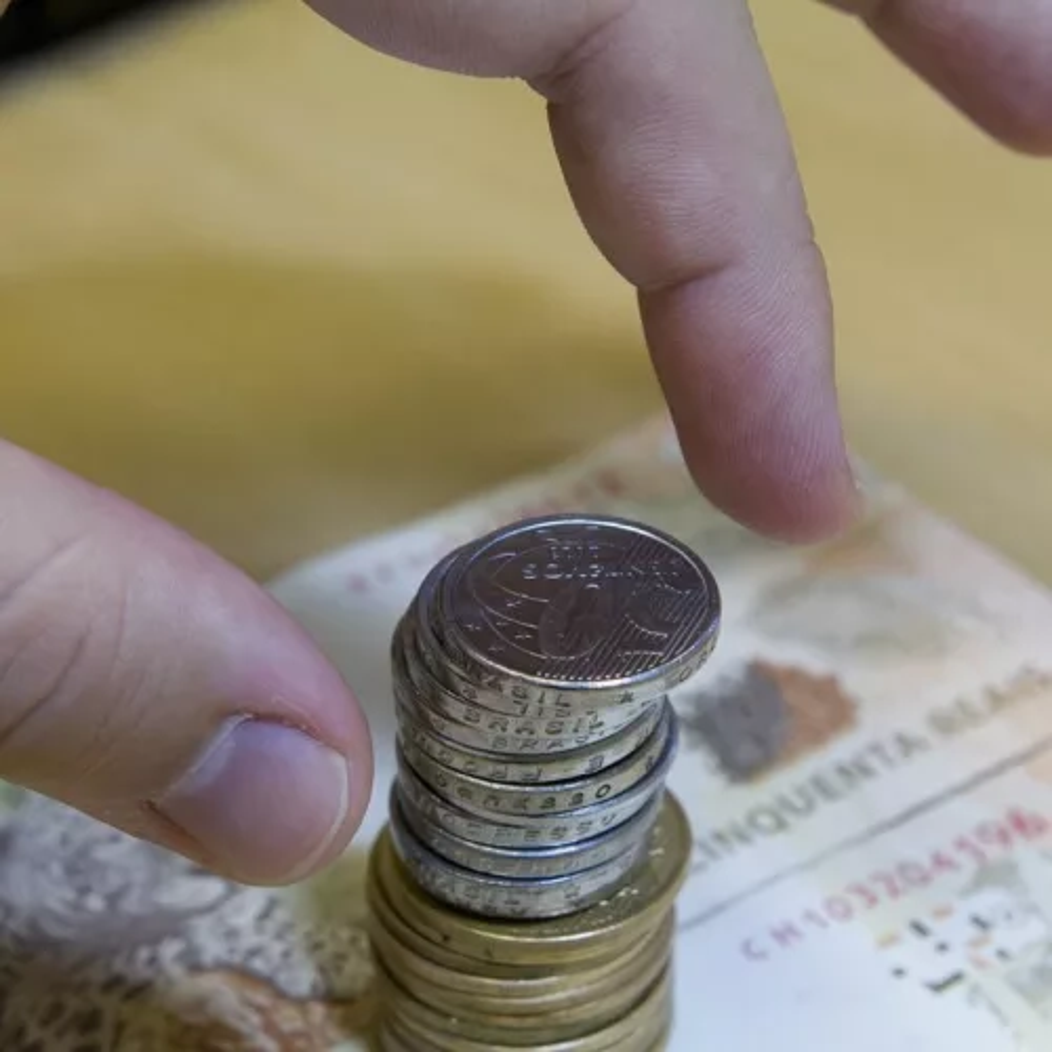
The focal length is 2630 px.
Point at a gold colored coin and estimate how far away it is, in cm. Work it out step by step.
Position in the image: (552, 933)
Edge pixels: (409, 924), (682, 882)
Size in pixels = √((682 - 409)² + (924 - 882)²) = 276 px
Real size ≈ 2.2 cm
Depth = focal length · real size / size in pixels = 2630 · 2.2 / 276 = 21.0 cm
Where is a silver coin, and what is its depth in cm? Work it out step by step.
Position in the image: (577, 607)
Edge pixels: (434, 607), (718, 609)
Size in pixels = √((718 - 434)² + (609 - 607)²) = 284 px
Real size ≈ 2.2 cm
Depth = focal length · real size / size in pixels = 2630 · 2.2 / 284 = 20.4 cm
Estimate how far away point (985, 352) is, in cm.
30.9
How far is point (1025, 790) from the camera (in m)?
0.249
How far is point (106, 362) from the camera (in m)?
0.306
